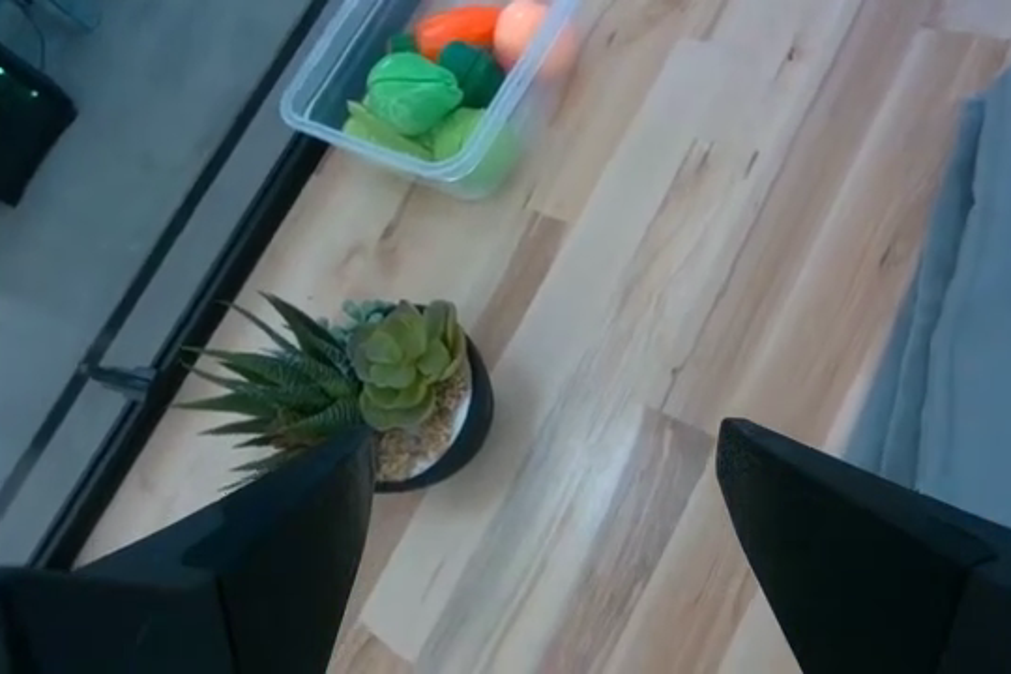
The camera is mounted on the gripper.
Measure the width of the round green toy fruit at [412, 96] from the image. Probably around 0.053 meters.
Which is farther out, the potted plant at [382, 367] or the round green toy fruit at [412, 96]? The round green toy fruit, it's more distant.
